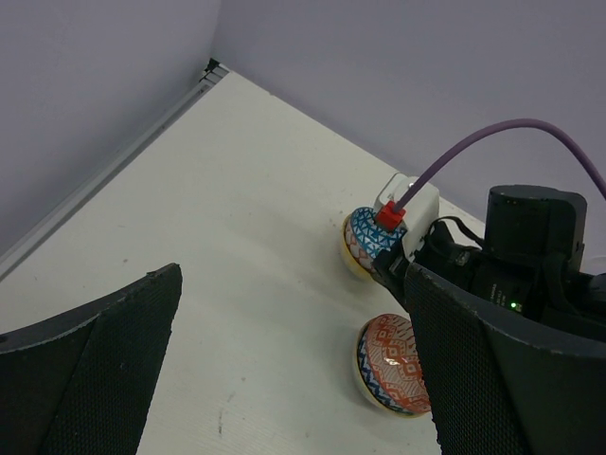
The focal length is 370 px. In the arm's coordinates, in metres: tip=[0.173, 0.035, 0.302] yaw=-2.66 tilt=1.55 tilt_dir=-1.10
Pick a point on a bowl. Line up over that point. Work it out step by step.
Bowl: pixel (388, 374)
Spot straight below the gripper: (175, 436)
Gap right in the image: about 0.200 m
Gap up in the image: about 0.060 m
Image right, in the arm's axes = (cos(yaw), sin(yaw)) = (cos(-2.66), sin(-2.66)) = (-0.886, -0.463)
Image up, in the arm's axes = (-sin(yaw), cos(yaw)) = (0.463, -0.886)
Move = gap right * image right + gap up * image up = 0.200 * (-0.886, -0.463) + 0.060 * (0.463, -0.886) = (-0.149, -0.146) m
New position = tip + move = (0.173, 0.035) + (-0.149, -0.146) = (0.024, -0.111) m
Distance to move = sqrt((-0.149)^2 + (-0.146)^2) = 0.209 m
Lined up to begin with (within 0.02 m)? 0.209 >= 0.02, so no
